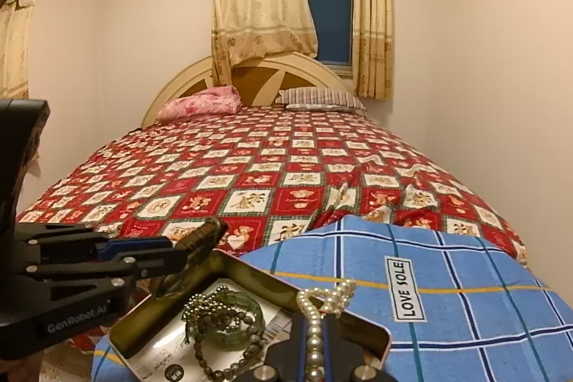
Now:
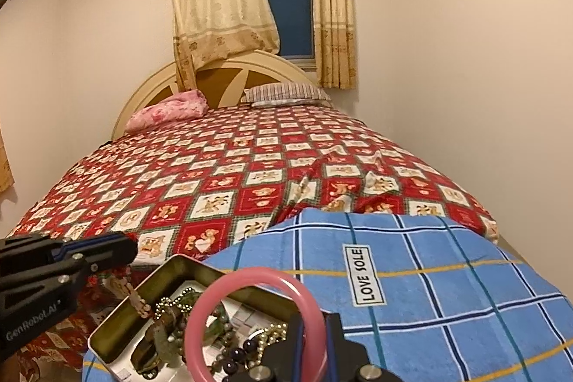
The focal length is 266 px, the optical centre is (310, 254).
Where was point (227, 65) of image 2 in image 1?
[264, 64]
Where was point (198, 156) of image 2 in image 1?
[232, 151]
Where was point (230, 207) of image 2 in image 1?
[266, 205]
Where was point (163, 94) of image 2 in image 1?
[198, 87]
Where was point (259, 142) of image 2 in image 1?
[294, 144]
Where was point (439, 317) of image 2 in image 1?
[476, 339]
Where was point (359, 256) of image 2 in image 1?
[400, 269]
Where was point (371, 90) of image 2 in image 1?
[405, 103]
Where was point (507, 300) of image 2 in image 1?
[538, 326]
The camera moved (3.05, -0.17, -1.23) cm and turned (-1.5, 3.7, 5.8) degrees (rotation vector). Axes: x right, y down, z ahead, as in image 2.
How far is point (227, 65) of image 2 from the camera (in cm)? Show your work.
In image 1: (264, 64)
Lens distortion: too large to triangulate
Estimated depth ≈ 162.4 cm
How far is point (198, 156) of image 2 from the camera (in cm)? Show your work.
In image 1: (232, 151)
Lens distortion: too large to triangulate
Estimated depth ≈ 76.3 cm
